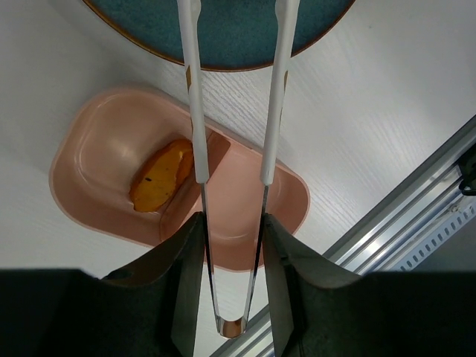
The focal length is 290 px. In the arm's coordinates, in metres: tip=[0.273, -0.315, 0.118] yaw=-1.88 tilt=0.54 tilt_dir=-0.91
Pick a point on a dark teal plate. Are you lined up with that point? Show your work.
Dark teal plate: at (236, 29)
Where the gripper would land: (196, 153)
Gap right in the image ~ 0.026 m
Gap up in the image ~ 0.091 m
Image right, in the arm's axes = (cos(yaw), sin(yaw)) = (cos(-1.88), sin(-1.88)) = (-0.304, -0.953)
Image up, in the arm's axes = (-sin(yaw), cos(yaw)) = (0.953, -0.304)
Move = gap right * image right + gap up * image up = 0.026 * (-0.304, -0.953) + 0.091 * (0.953, -0.304) = (0.079, -0.052) m
Goal = tip + move = (0.273, -0.315) + (0.079, -0.052) = (0.352, -0.367) m
Length of the move = sqrt(0.079**2 + (-0.052)**2) = 0.095 m
Lined up (within 0.02 m)? 0.095 >= 0.02, so no
